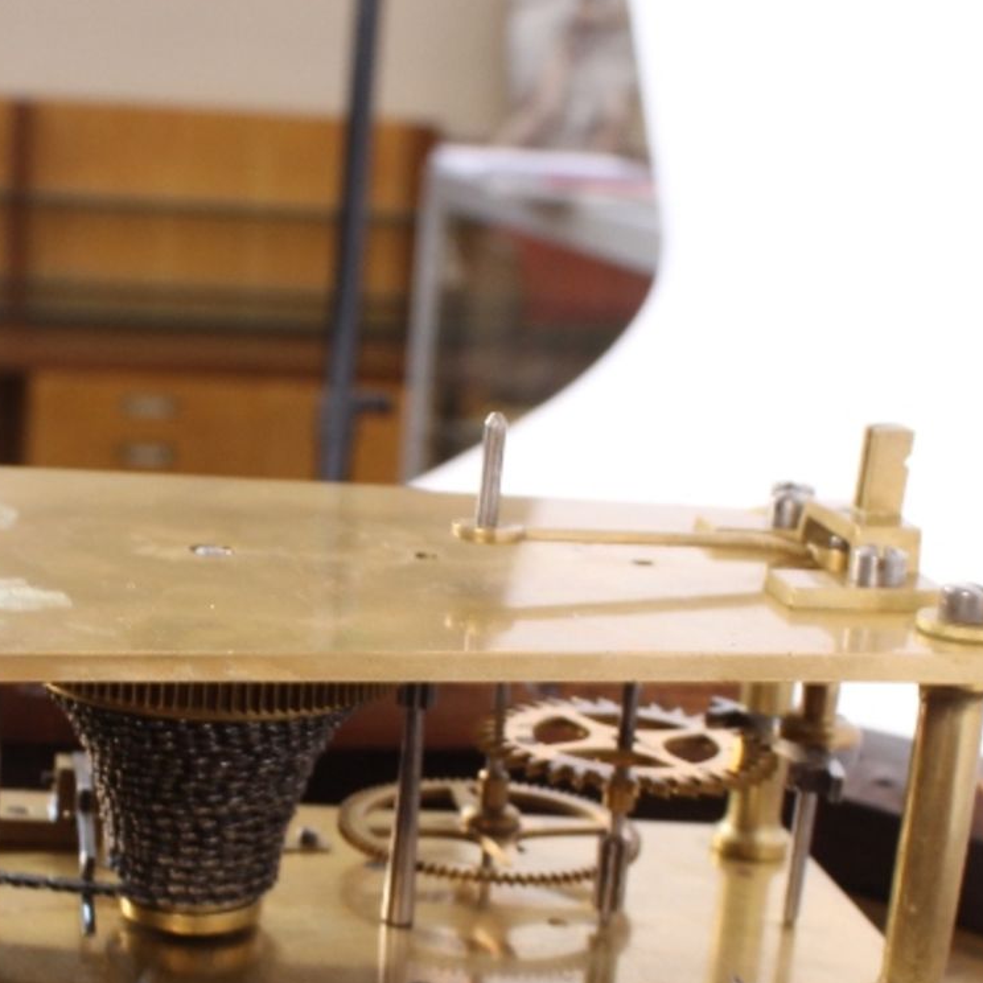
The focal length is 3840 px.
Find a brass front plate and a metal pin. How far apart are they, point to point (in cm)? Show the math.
Brass front plate: at (90, 588), depth: about 44.9 cm
Metal pin: at (407, 809), depth: about 47.7 cm
Offset across the image: about 4.6 cm
Depth offset = 47.7 - 44.9 = 2.8 cm
Distance = sqrt(offset across the image^2 + depth offset^2) = sqrt(4.6^2 + 2.8^2) = 5.4 cm
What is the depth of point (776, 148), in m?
0.630
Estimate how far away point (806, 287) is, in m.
0.616
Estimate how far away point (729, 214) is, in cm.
64.2
